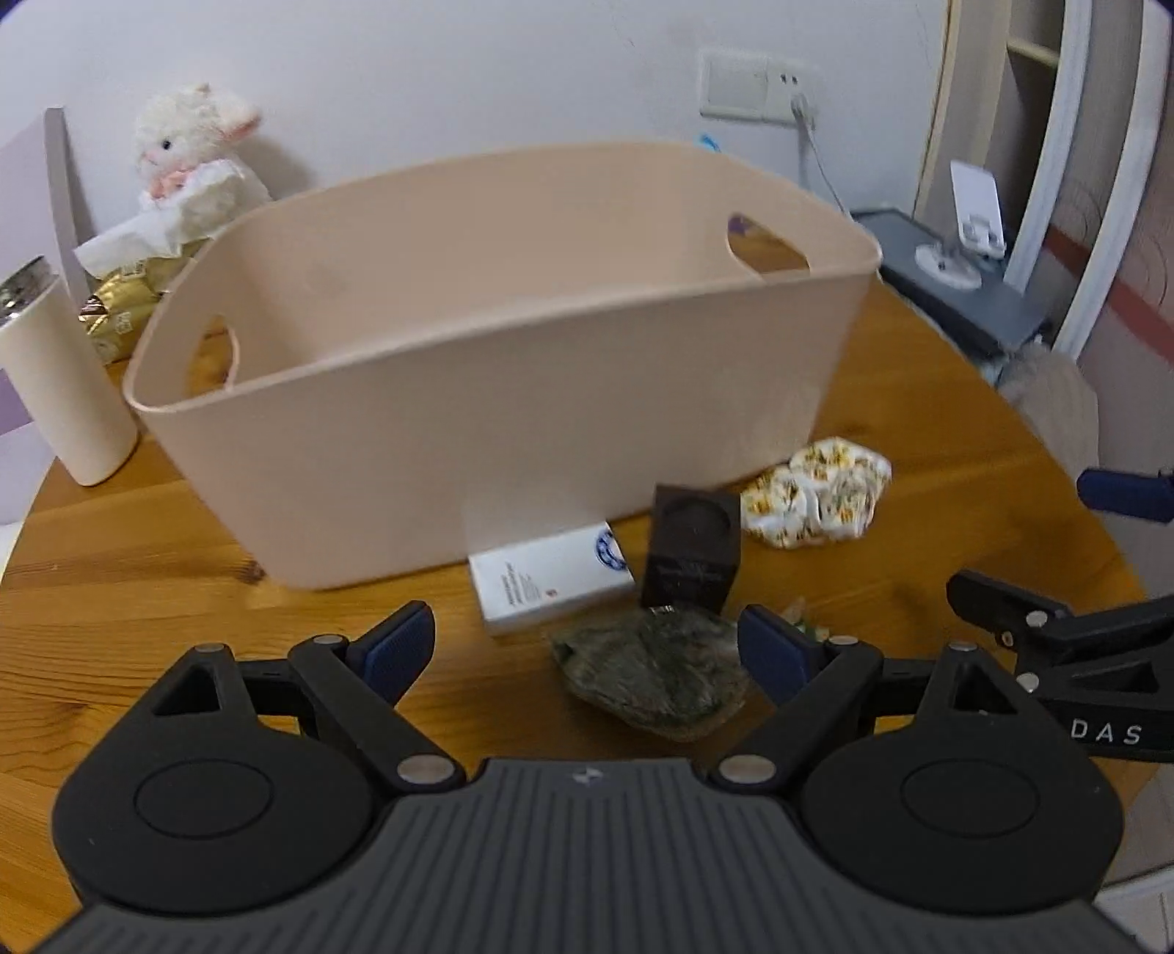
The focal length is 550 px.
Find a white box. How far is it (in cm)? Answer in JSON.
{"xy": [551, 585], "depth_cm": 20.5}
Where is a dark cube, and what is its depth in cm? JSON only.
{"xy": [692, 547], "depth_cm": 18.1}
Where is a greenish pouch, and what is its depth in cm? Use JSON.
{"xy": [654, 672], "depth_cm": 16.5}
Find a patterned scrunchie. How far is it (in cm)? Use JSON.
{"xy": [819, 490], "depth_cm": 22.5}
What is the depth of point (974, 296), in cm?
50.3
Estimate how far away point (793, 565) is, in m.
0.225
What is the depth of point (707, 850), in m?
0.046
